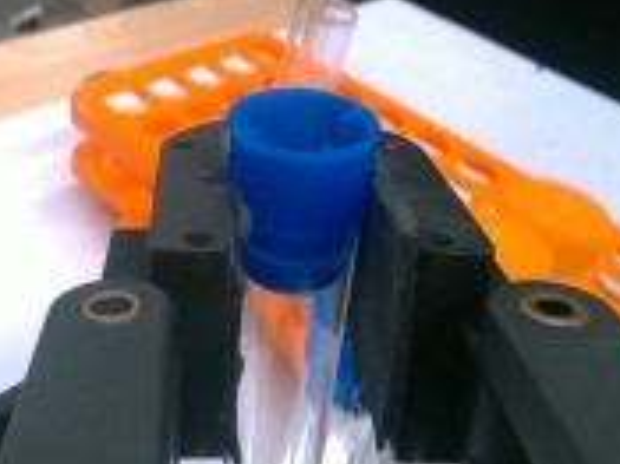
Q1. Not the pixel distance, the real one: how far is pixel (363, 246) from pixel (526, 426)? Give it in centimeters.
A1. 3.7cm.

Q2. Not the pixel distance, the real one: how far is pixel (313, 118) from pixel (157, 348)? Give it in centimeters.
A2. 5.5cm.

Q3. Not the pixel distance, the real one: how far is pixel (596, 129) from pixel (511, 377)? Give it in centimeters.
A3. 44.3cm.

Q4. Find the distance between pixel (157, 348) and the camera. Give it in centimeters.
A4. 6.7cm.

Q5. What is the depth value of pixel (210, 207)? Give it in centimeters.
A5. 8.8cm.

Q6. Along the viewing direction, how far away is pixel (313, 118)? Give it in centimeters.
A6. 11.3cm.

